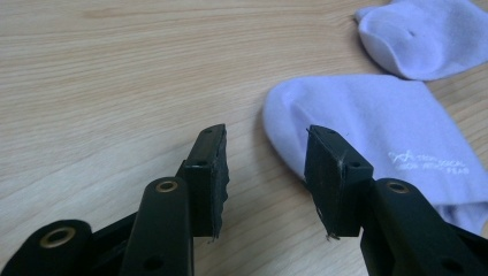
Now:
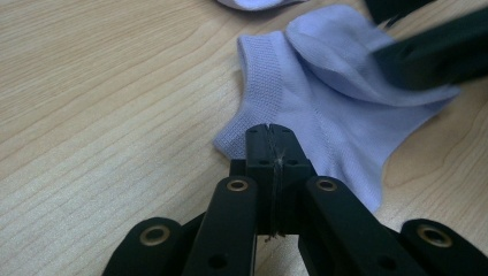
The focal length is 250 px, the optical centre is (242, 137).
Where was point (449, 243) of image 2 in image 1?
on the gripper
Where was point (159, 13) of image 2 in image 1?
[324, 55]
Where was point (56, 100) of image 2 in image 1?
[248, 109]
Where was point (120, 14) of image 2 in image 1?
[294, 47]
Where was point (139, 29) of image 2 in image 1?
[310, 65]
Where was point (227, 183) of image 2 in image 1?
on the gripper
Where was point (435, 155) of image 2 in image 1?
out of view
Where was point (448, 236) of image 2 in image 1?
on the gripper
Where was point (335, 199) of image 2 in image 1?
on the gripper
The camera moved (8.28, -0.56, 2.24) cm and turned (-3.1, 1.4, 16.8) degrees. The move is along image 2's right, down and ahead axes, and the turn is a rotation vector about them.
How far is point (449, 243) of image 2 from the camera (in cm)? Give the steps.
In image 1: it moves with the camera, so can't triangulate
Depth ≈ 5.2 cm
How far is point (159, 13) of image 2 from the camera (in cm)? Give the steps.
In image 1: (324, 55)
Lens distortion: small
Corrected for the turn = (324, 55) rotated by (3.1, -1.4, -16.8) degrees = (290, 21)
Parallax in x = 290 - 159 = 131 px
Pixels from centre = 290 - 242 = 48 px
Depth = (focal length × move right - pixels from centre × move ahead) / parallax = (250 × 8.28 - 48 × 2.24) / 131 = (2070 - 107.52) / 131 = 1962.48 / 131 = 15.0 cm
